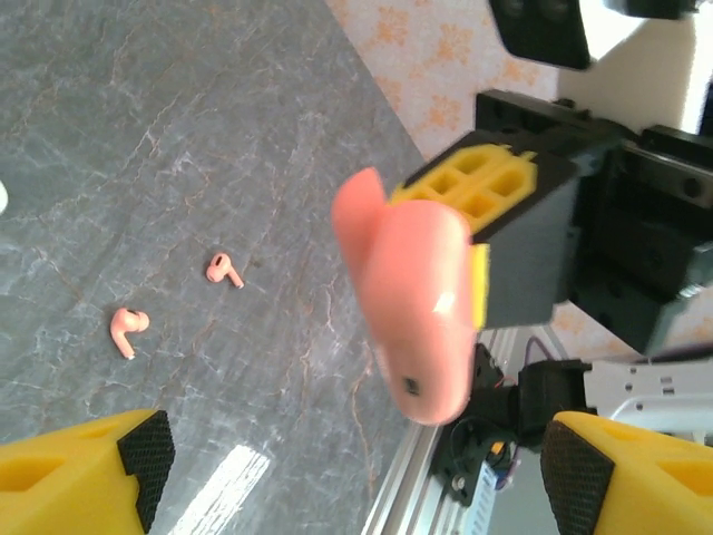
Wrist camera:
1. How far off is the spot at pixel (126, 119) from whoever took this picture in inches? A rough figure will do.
13 inches
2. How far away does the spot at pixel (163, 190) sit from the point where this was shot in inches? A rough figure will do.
13 inches
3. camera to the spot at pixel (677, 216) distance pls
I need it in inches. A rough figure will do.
5 inches
